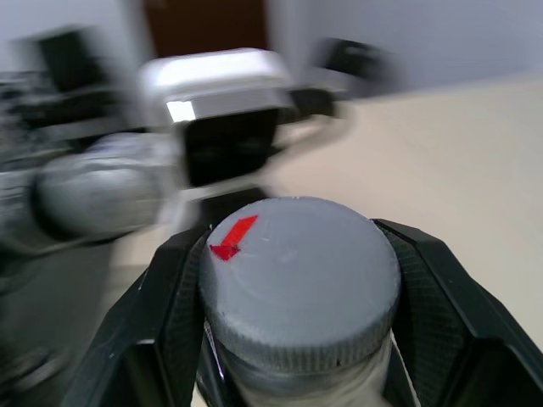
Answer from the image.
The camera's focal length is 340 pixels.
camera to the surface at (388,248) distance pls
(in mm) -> Approximately 79 millimetres.
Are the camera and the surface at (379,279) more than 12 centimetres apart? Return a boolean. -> False
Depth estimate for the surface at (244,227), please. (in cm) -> Approximately 8.6 centimetres.
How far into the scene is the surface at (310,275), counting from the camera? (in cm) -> Approximately 7.4 centimetres.
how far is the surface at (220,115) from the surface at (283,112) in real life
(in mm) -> Approximately 22 millimetres.
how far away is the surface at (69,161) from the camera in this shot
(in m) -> Approximately 0.220 metres.
